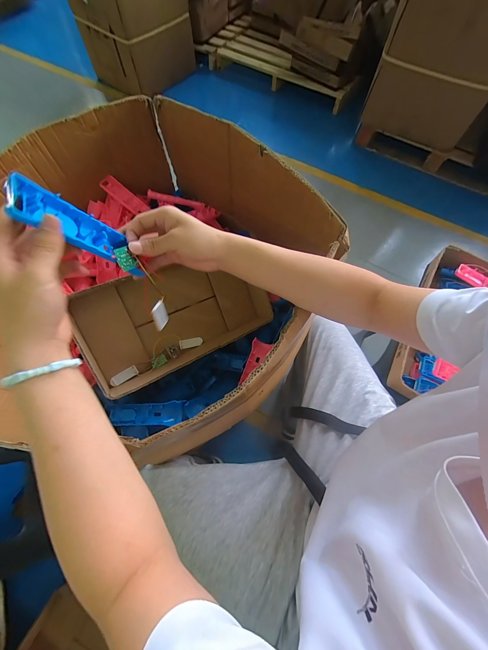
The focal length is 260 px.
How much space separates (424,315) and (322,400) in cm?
29.7

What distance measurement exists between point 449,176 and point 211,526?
1.931m

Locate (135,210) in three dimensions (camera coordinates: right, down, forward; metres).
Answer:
(-0.290, -0.306, 0.695)

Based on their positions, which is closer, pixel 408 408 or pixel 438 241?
pixel 408 408

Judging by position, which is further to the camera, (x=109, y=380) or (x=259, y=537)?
(x=109, y=380)

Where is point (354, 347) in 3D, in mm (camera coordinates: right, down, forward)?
(256, 51, 602)

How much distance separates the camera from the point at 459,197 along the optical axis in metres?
1.472

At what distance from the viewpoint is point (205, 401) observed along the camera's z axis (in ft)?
2.004

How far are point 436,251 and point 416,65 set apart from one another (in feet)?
2.852

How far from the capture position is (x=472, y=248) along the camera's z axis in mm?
1397

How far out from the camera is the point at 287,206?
556mm

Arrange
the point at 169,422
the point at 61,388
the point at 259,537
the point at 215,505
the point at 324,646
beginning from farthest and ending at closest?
the point at 169,422, the point at 215,505, the point at 259,537, the point at 61,388, the point at 324,646

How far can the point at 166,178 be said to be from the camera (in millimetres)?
760

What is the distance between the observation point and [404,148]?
61.96 inches

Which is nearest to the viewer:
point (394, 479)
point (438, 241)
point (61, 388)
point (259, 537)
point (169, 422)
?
point (61, 388)

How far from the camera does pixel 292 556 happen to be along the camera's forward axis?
36.4cm

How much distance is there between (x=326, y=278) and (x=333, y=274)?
11 mm

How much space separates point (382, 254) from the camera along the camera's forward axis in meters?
1.423

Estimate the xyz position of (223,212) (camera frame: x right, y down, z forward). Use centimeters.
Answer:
(-6.2, -34.2, 79.3)

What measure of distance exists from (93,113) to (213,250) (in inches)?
20.66

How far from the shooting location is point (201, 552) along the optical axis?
397 millimetres

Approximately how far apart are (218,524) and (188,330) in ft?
1.306

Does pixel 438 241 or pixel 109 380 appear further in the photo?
pixel 438 241
